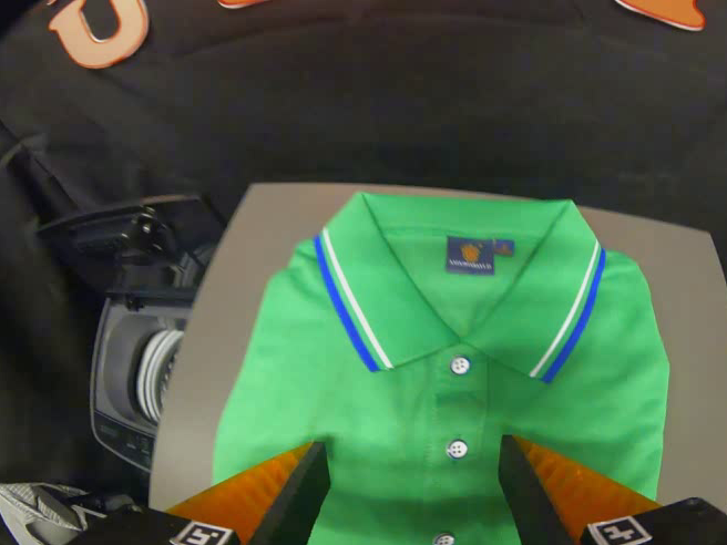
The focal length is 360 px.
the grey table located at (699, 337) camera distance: 6.2 inches
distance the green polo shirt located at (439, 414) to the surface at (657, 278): 7.2 inches
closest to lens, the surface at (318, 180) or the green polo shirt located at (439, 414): the green polo shirt located at (439, 414)
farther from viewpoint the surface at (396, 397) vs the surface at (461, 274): the surface at (461, 274)
